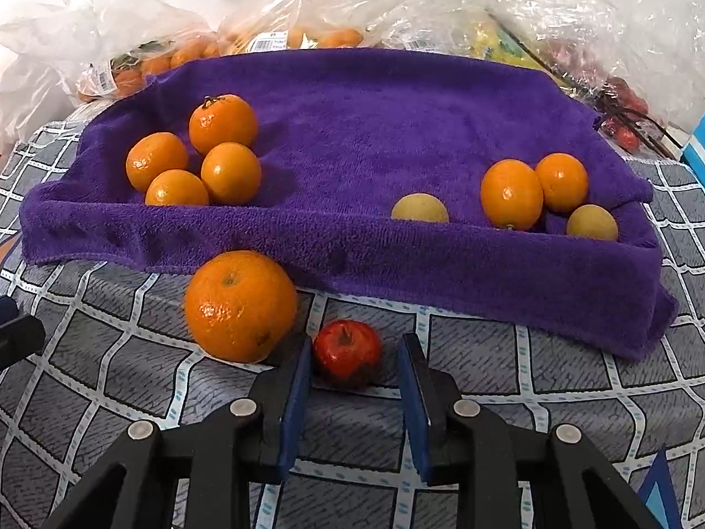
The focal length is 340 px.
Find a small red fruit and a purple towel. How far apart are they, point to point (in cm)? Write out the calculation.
Small red fruit: at (346, 346), depth ≈ 11.0 cm
Purple towel: at (358, 130), depth ≈ 22.0 cm
Offset in the image plane ≈ 11.5 cm
Depth offset = 22.0 - 11.0 = 11.0 cm
Straight-line distance = √(offset in the image plane² + depth offset²) = √(11.5² + 11.0²) = 15.9 cm
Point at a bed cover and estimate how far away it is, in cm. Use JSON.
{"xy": [355, 504], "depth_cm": 8.8}
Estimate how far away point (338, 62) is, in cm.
25.4
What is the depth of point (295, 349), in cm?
10.6
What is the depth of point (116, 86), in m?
0.286
